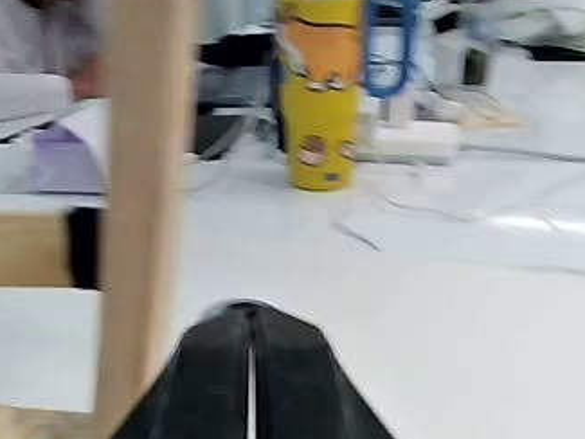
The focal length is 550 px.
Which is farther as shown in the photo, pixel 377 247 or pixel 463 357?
pixel 377 247

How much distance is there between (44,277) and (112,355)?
0.035 m

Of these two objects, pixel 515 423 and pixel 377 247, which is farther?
pixel 377 247

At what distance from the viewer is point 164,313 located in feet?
0.557

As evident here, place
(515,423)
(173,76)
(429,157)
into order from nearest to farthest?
(173,76)
(515,423)
(429,157)

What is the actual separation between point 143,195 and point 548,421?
0.795ft

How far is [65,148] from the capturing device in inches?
22.53

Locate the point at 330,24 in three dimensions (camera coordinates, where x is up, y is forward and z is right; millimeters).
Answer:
(172, 532, 32)

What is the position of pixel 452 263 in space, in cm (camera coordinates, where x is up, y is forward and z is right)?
(-3.6, 44.7, 12.6)

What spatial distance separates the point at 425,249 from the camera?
0.472 m

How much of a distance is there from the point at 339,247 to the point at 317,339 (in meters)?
0.393

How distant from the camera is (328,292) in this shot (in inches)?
15.87

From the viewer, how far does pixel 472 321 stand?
368 millimetres

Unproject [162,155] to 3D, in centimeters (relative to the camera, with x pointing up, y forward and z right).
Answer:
(1.7, 14.7, -3.4)

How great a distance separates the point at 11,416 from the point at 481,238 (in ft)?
1.292

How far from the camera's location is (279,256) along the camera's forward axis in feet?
1.498

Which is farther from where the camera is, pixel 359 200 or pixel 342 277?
pixel 359 200

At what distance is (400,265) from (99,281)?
0.320 m

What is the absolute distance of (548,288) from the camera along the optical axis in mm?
411

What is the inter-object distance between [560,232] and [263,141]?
0.410m

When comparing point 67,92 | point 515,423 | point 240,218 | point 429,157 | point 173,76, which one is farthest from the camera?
point 67,92

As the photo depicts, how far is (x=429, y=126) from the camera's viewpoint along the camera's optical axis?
0.718 meters

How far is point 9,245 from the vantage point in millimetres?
167
